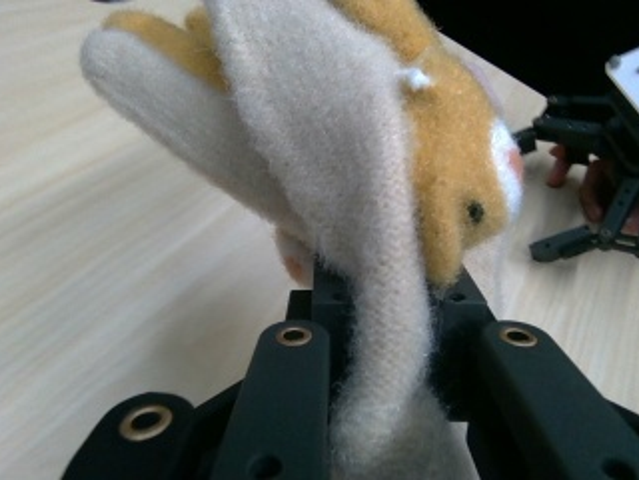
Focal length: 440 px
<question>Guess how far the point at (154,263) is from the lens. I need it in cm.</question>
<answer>23.7 cm, roughly.</answer>
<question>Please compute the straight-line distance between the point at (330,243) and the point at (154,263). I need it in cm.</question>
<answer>My estimate is 17.0 cm.</answer>
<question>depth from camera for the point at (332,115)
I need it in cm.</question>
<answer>The depth is 8.7 cm.</answer>
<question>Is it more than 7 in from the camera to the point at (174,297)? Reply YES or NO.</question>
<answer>YES</answer>
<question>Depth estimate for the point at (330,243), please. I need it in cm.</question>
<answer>That's 9.5 cm.</answer>
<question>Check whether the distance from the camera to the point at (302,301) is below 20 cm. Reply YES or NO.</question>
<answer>YES</answer>
